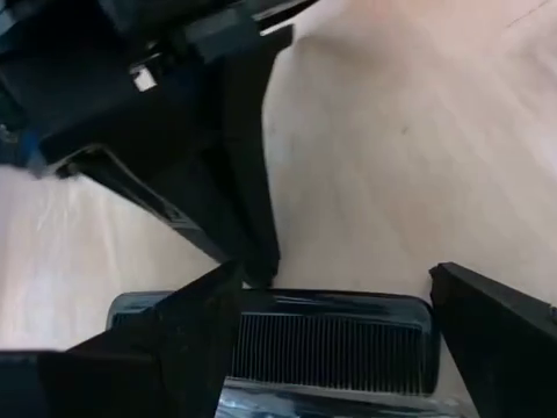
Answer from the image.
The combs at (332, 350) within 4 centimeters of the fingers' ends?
Yes.

